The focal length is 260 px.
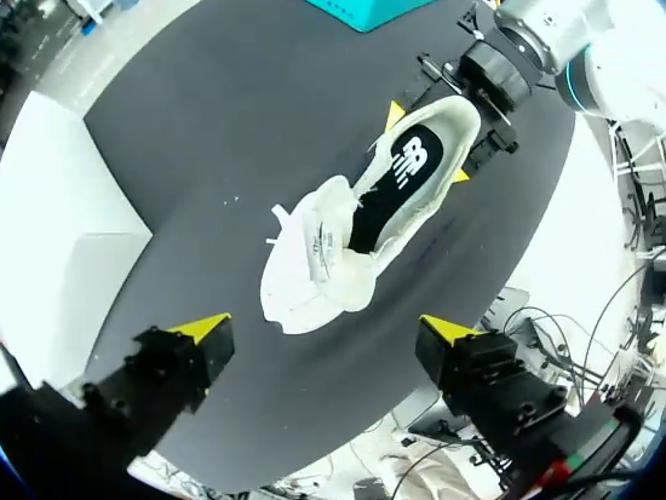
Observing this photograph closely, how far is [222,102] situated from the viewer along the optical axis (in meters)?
0.266

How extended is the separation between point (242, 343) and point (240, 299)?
58 millimetres

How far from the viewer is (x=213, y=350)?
86mm

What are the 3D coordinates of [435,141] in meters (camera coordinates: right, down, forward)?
(0.116, -0.119, 0.250)

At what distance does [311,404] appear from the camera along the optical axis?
11.91 inches

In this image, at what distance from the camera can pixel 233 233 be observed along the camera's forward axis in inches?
10.99

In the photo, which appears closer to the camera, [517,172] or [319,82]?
[319,82]

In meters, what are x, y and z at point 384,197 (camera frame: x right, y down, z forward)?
(0.056, -0.056, 0.269)

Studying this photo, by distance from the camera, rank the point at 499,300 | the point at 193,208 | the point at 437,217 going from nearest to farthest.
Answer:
the point at 193,208 → the point at 437,217 → the point at 499,300

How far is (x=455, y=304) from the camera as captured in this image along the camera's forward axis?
30.9 cm

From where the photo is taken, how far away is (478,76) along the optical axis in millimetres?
154

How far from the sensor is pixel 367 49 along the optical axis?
0.277 m

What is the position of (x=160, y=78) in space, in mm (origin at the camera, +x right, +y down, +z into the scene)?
(-259, -254, 251)

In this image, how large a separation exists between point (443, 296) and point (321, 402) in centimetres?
21.5

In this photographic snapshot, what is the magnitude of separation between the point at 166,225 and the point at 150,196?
0.157 feet

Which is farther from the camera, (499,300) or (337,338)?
(499,300)

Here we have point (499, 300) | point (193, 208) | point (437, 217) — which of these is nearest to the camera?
point (193, 208)

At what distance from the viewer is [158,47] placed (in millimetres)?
244

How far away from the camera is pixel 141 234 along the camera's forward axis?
241 millimetres

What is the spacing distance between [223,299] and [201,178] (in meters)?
0.149

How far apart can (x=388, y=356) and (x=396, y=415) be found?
84.3 cm

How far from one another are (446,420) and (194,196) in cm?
113.4

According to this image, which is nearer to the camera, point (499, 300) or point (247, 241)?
point (247, 241)
